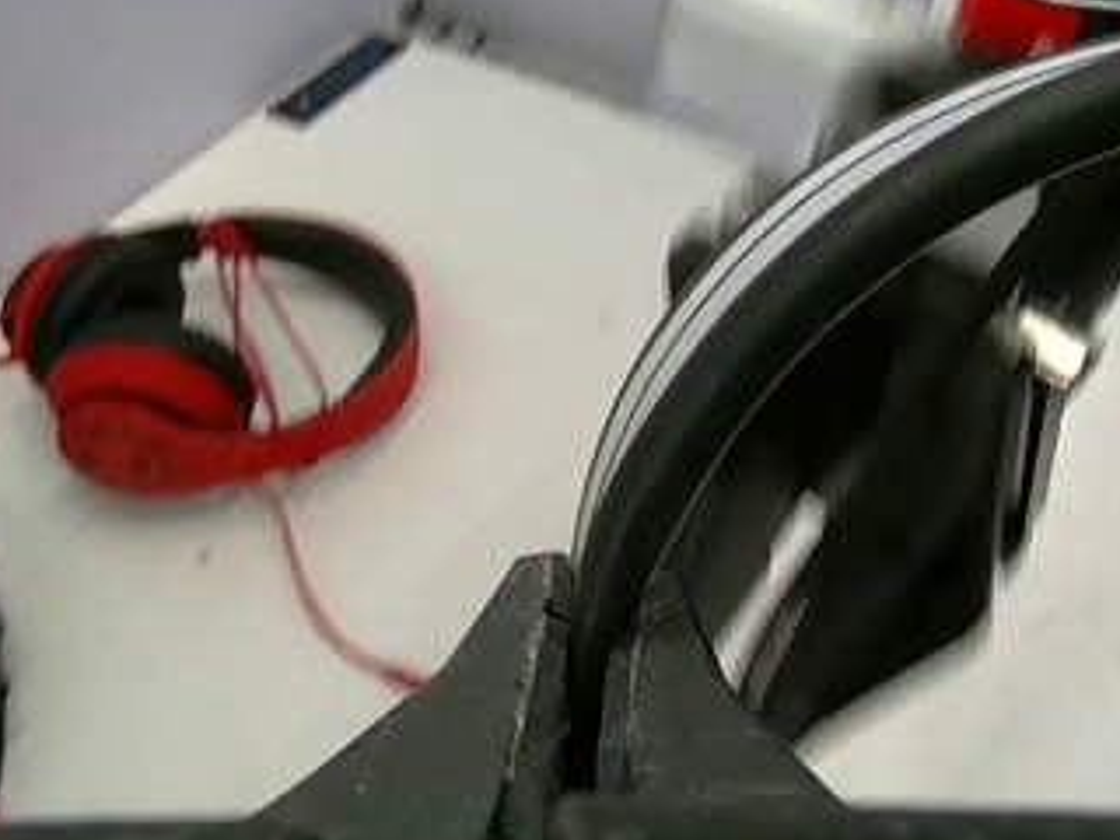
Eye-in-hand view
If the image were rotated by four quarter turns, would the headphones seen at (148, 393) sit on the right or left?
left

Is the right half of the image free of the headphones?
yes

